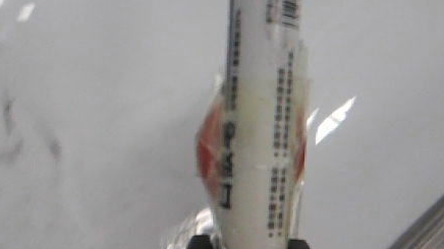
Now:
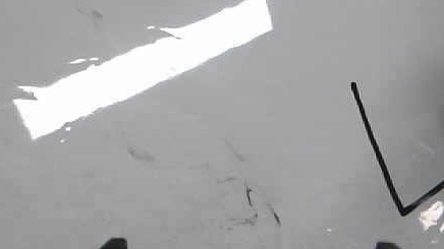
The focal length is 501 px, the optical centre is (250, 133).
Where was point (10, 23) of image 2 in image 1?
out of view
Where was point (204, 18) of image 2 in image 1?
out of view
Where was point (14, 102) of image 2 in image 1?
out of view
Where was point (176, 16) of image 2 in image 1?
out of view
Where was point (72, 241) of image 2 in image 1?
out of view
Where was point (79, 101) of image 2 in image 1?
out of view
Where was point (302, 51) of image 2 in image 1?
out of view
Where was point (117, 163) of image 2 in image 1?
out of view
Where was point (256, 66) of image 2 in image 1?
out of view
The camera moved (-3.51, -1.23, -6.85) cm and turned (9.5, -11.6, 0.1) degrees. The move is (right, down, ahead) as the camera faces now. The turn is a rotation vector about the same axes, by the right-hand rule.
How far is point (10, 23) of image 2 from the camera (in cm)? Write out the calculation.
Match in image 1: out of view, so can't triangulate
Estimated depth ~ 22.2 cm
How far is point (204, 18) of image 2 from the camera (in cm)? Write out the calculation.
Match in image 1: out of view, so can't triangulate
Estimated depth ~ 24.6 cm
